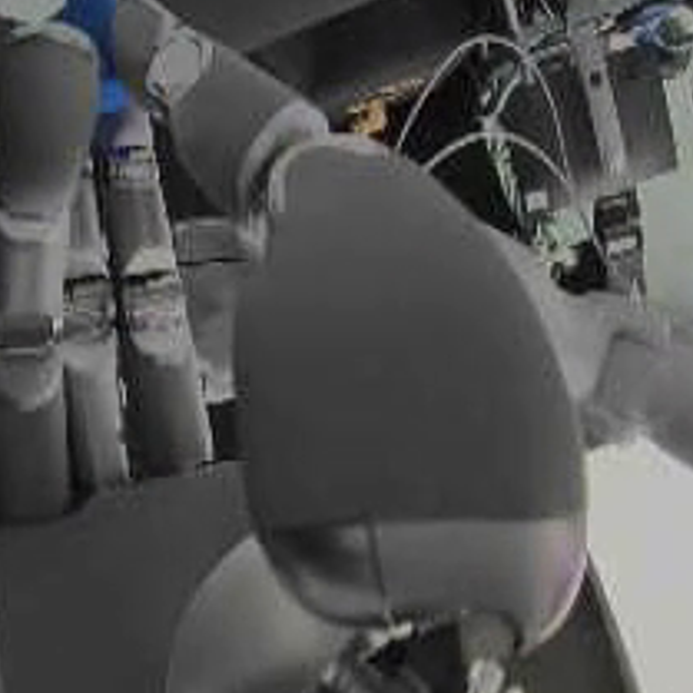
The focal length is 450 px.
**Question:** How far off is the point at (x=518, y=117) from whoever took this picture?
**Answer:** The point at (x=518, y=117) sits about 132.9 cm away.

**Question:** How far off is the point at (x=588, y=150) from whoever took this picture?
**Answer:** The point at (x=588, y=150) sits about 121.0 cm away.

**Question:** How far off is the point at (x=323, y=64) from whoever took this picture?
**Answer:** The point at (x=323, y=64) sits about 136.9 cm away.

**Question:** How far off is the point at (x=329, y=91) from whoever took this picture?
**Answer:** The point at (x=329, y=91) sits about 140.0 cm away.

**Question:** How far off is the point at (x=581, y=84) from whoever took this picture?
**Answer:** The point at (x=581, y=84) sits about 114.7 cm away.

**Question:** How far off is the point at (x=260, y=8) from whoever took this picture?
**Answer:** The point at (x=260, y=8) sits about 48.7 cm away.

